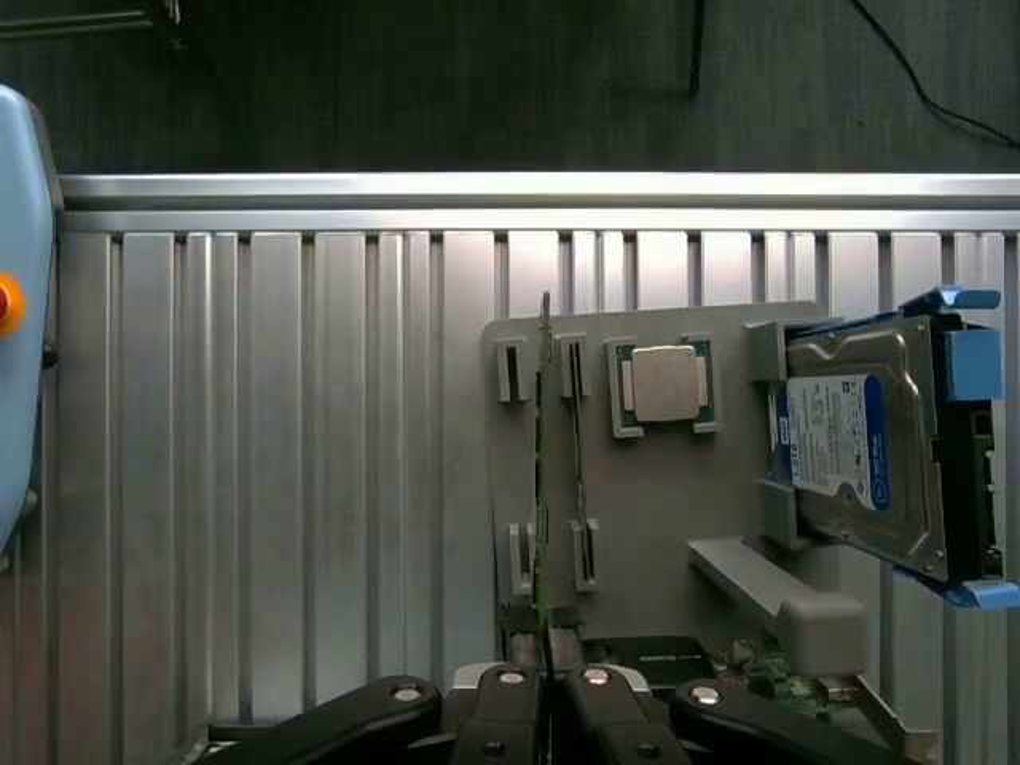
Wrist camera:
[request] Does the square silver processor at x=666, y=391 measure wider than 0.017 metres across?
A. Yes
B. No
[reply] A. Yes
